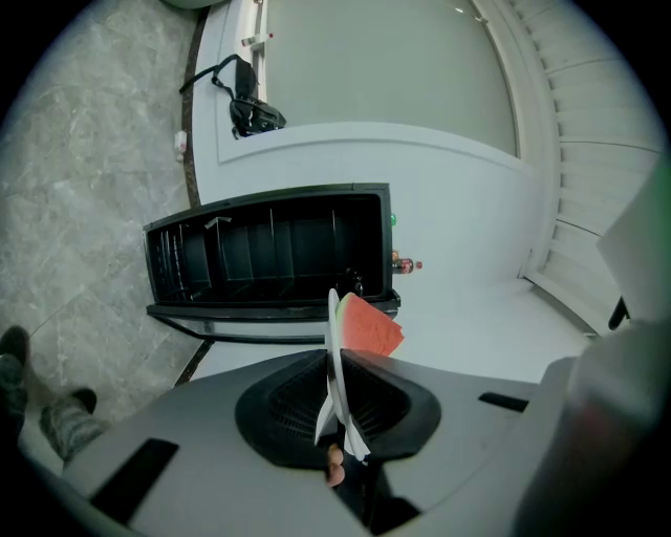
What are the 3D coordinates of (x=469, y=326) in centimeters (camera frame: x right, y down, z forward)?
(82.5, 35.5, 78.5)

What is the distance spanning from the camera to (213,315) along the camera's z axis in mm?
474

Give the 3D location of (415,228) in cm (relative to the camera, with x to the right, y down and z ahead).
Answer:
(45.9, -24.2, 84.6)

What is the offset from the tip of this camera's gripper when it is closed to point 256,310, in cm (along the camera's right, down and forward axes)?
(-27.5, 8.4, 37.7)

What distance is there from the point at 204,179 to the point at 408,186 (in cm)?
121.4

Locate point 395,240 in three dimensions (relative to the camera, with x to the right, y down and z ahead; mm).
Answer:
(341, -168, 870)

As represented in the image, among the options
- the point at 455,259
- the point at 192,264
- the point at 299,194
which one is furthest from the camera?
the point at 455,259

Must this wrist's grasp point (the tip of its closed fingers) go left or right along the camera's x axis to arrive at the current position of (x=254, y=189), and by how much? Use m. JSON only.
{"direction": "left", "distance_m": 0.465}

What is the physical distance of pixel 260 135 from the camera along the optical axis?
0.661 meters

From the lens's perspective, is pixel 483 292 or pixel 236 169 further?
pixel 483 292

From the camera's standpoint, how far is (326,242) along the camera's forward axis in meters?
0.797

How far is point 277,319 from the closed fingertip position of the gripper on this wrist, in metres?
0.418

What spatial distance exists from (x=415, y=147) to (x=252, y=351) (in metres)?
1.487

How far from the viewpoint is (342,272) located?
0.831 meters

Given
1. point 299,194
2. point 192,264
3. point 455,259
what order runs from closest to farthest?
point 299,194
point 192,264
point 455,259

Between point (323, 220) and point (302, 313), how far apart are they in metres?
0.479

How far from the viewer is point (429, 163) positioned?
72.7 cm

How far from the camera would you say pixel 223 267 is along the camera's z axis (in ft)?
2.681

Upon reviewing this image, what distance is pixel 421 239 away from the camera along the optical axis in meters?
0.869

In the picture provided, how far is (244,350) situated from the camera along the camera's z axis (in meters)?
0.796

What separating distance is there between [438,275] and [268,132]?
1329mm

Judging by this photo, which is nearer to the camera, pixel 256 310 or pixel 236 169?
pixel 256 310

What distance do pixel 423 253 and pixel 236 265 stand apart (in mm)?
1105

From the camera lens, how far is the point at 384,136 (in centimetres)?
68.2

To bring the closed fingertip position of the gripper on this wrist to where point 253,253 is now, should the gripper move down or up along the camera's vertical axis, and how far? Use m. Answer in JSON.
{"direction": "up", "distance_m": 0.143}

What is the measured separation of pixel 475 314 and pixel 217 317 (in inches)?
55.77
